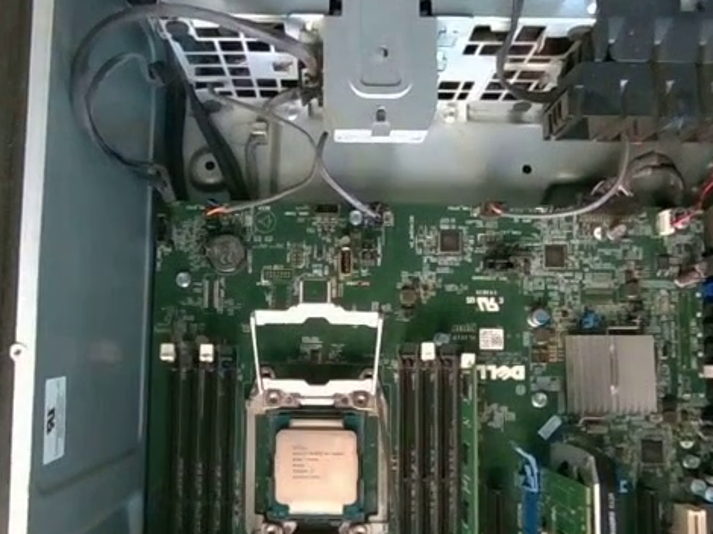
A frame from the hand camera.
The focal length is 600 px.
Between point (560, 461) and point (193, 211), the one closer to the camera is point (560, 461).
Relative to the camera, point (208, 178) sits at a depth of 14.0 in.
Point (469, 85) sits 13.3 in from the camera.
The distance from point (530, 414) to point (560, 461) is 1.6 in.
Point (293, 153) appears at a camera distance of 14.2 in.
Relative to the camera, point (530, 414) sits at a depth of 12.9 in.
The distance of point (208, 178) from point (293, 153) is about 2.1 in.
